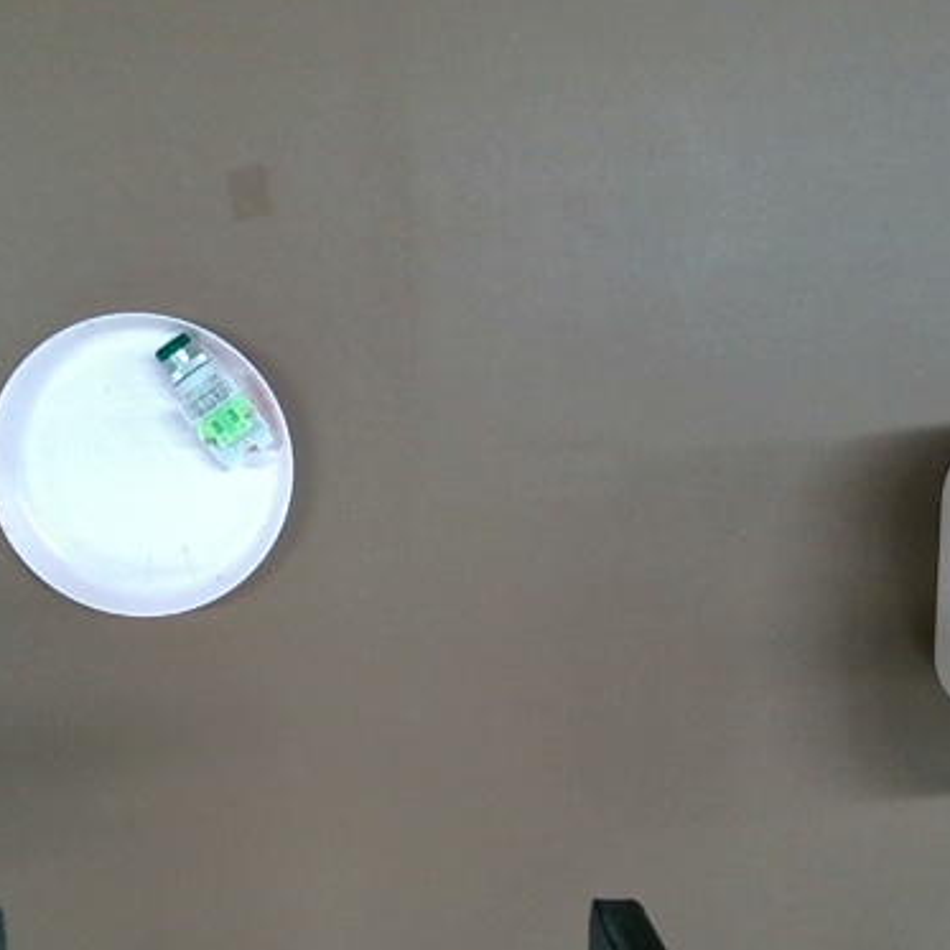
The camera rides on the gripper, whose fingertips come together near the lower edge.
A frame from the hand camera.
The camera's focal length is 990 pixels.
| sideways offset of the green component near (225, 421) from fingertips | 2.9 inches left |
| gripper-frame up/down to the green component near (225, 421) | 4.1 inches up |
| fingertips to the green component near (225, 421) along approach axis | 17.0 inches |
